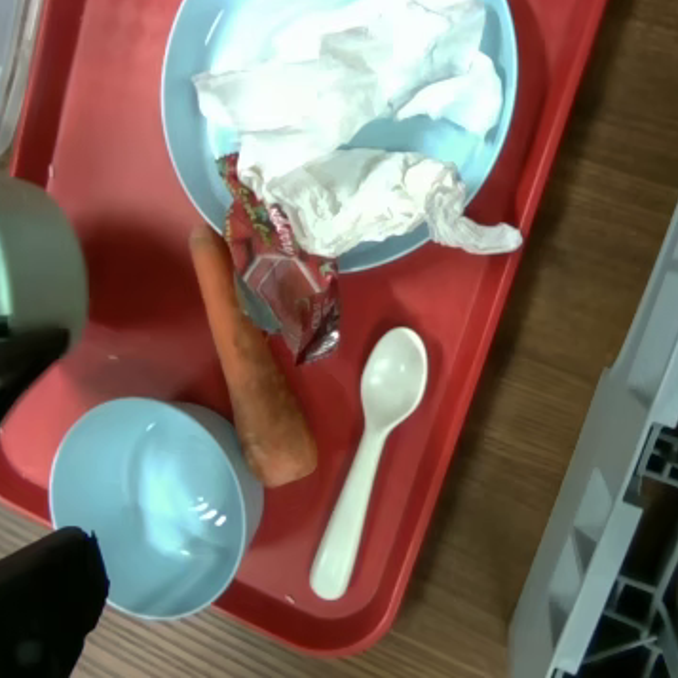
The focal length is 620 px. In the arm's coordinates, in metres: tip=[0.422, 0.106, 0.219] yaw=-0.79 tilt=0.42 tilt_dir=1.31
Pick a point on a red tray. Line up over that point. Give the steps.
Red tray: pixel (92, 145)
Spot straight below the gripper: (486, 375)
Offset right in the picture ≈ -0.234 m
Offset up in the picture ≈ 0.128 m
Picture right, in the arm's axes = (cos(yaw), sin(yaw)) = (cos(-0.79), sin(-0.79)) = (0.704, -0.710)
Picture up, in the arm's axes = (-sin(yaw), cos(yaw)) = (0.710, 0.704)
Move = offset right × picture right + offset up × picture up = -0.234 × (0.704, -0.710) + 0.128 × (0.710, 0.704) = (-0.074, 0.256) m
New position = tip + move = (0.422, 0.106) + (-0.074, 0.256) = (0.348, 0.362) m
Distance to move = √((-0.074)² + 0.256²) = 0.266 m
Lined up to begin with (within 0.02 m)? 0.266 ≥ 0.02, so no
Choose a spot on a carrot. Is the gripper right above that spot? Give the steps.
Carrot: pixel (268, 418)
Spot straight below the gripper: (486, 375)
Offset right in the picture ≈ -0.106 m
Offset up in the picture ≈ -0.022 m
Picture right, in the arm's axes = (cos(yaw), sin(yaw)) = (cos(-0.79), sin(-0.79)) = (0.704, -0.710)
Picture up, in the arm's axes = (-sin(yaw), cos(yaw)) = (0.710, 0.704)
Move = offset right × picture right + offset up × picture up = -0.106 × (0.704, -0.710) + (-0.022) × (0.710, 0.704) = (-0.090, 0.060) m
New position = tip + move = (0.422, 0.106) + (-0.090, 0.060) = (0.332, 0.166) m
Distance to move = √((-0.090)² + 0.060²) = 0.108 m
Lined up (within 0.02 m)? 0.108 ≥ 0.02, so no
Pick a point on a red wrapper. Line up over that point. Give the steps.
Red wrapper: pixel (289, 278)
Spot straight below the gripper: (486, 375)
Offset right in the picture ≈ -0.094 m
Offset up in the picture ≈ 0.048 m
Picture right, in the arm's axes = (cos(yaw), sin(yaw)) = (cos(-0.79), sin(-0.79)) = (0.704, -0.710)
Picture up, in the arm's axes = (-sin(yaw), cos(yaw)) = (0.710, 0.704)
Move = offset right × picture right + offset up × picture up = -0.094 × (0.704, -0.710) + 0.048 × (0.710, 0.704) = (-0.032, 0.101) m
New position = tip + move = (0.422, 0.106) + (-0.032, 0.101) = (0.390, 0.207) m
Distance to move = √((-0.032)² + 0.101²) = 0.106 m
Lined up to begin with (within 0.02 m)? 0.106 ≥ 0.02, so no
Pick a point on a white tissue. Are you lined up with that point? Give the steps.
White tissue: pixel (365, 192)
Spot straight below the gripper: (486, 375)
Offset right in the picture ≈ -0.054 m
Offset up in the picture ≈ 0.087 m
Picture right, in the arm's axes = (cos(yaw), sin(yaw)) = (cos(-0.79), sin(-0.79)) = (0.704, -0.710)
Picture up, in the arm's axes = (-sin(yaw), cos(yaw)) = (0.710, 0.704)
Move = offset right × picture right + offset up × picture up = -0.054 × (0.704, -0.710) + 0.087 × (0.710, 0.704) = (0.024, 0.100) m
New position = tip + move = (0.422, 0.106) + (0.024, 0.100) = (0.446, 0.206) m
Distance to move = √(0.024² + 0.100²) = 0.103 m
Lined up (within 0.02 m)? 0.103 ≥ 0.02, so no
